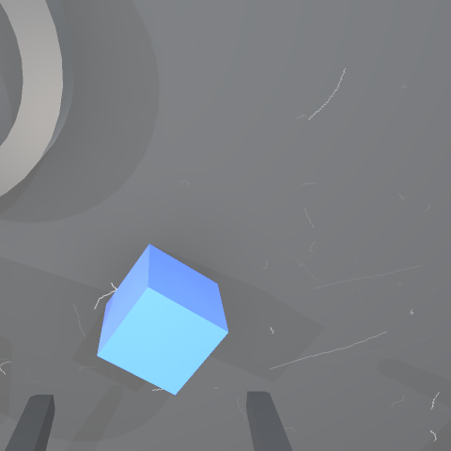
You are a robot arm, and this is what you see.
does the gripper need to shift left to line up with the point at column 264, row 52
No
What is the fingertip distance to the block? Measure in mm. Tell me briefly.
Approximately 57 millimetres.
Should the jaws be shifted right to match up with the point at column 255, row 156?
Yes
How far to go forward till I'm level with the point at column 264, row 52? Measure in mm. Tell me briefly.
92 millimetres in the pointing direction.
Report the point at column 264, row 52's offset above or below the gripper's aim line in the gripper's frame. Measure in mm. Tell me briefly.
Roughly 75 millimetres up.
